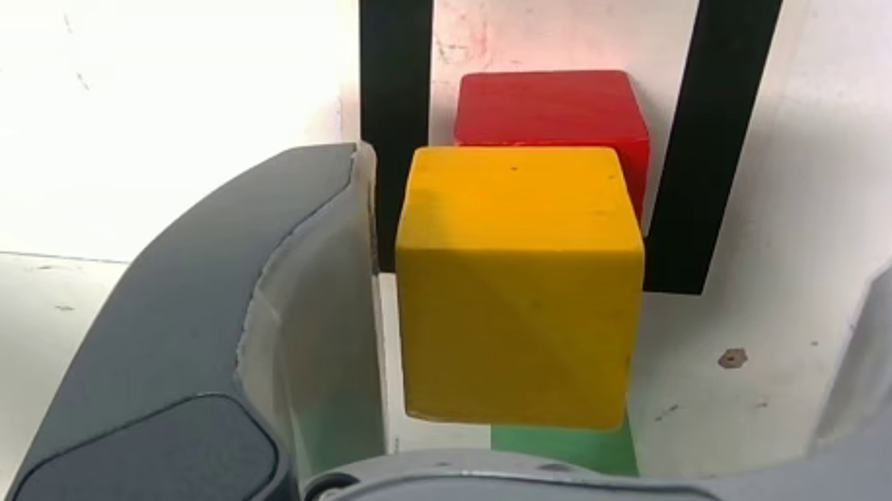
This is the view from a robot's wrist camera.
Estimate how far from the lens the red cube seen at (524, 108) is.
Approximately 0.171 metres
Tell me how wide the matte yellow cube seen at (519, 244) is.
Approximately 0.040 metres
